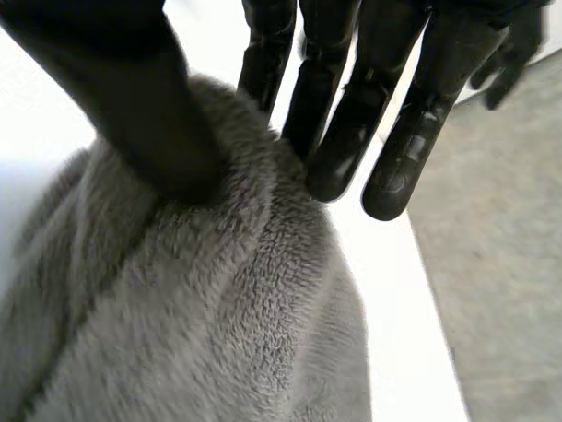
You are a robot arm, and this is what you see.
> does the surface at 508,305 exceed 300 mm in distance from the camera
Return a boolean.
True
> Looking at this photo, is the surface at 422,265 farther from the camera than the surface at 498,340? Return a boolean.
True
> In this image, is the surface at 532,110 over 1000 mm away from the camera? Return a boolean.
False
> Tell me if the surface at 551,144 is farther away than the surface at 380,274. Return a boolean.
True
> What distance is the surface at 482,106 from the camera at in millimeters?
809
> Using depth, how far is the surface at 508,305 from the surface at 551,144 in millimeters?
317
